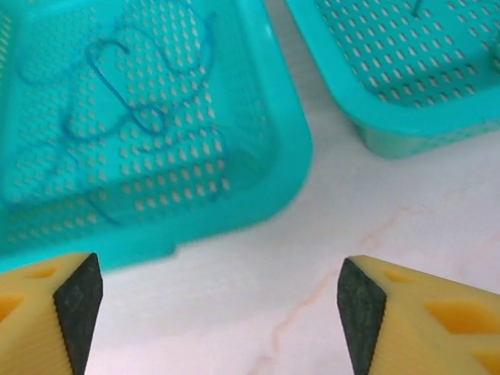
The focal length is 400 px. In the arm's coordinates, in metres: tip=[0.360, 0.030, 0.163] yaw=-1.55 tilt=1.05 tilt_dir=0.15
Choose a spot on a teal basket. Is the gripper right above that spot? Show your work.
Teal basket: pixel (401, 16)
Spot straight below the gripper: (274, 339)
Offset right in the image ≈ 0.115 m
Offset up in the image ≈ 0.223 m
Image right, in the arm's axes = (cos(yaw), sin(yaw)) = (cos(-1.55), sin(-1.55)) = (0.021, -1.000)
Image up, in the arm's axes = (-sin(yaw), cos(yaw)) = (1.000, 0.021)
Move = offset right × image right + offset up × image up = 0.115 × (0.021, -1.000) + 0.223 × (1.000, 0.021) = (0.225, -0.110) m
New position = tip + move = (0.360, 0.030) + (0.225, -0.110) = (0.585, -0.080) m
Distance to move = √(0.225² + (-0.110)²) = 0.250 m
Lined up (within 0.02 m)? 0.250 ≥ 0.02, so no
